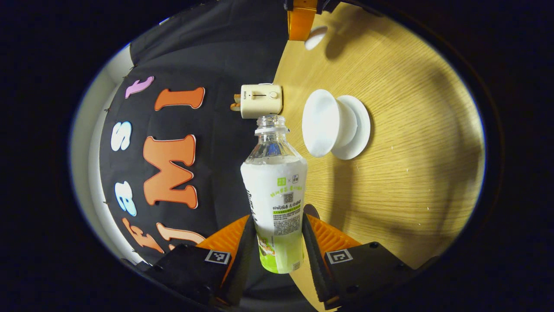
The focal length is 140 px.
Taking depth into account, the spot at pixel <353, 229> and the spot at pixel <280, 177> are 17 centimetres apart.
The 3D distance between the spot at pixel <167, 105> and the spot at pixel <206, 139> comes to 33 centimetres.
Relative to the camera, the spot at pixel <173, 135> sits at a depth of 54 centimetres.
